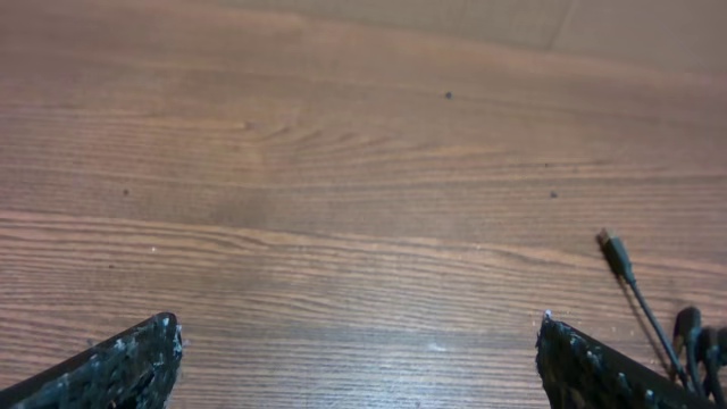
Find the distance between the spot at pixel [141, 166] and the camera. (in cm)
29.3

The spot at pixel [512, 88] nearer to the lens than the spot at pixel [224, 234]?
nope

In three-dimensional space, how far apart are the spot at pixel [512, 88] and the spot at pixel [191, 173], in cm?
38.3

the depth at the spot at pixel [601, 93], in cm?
48.3

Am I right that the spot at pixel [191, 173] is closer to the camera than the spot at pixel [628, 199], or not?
yep

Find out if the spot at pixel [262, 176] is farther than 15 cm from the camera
yep

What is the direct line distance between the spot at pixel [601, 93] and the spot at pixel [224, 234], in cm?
49.7

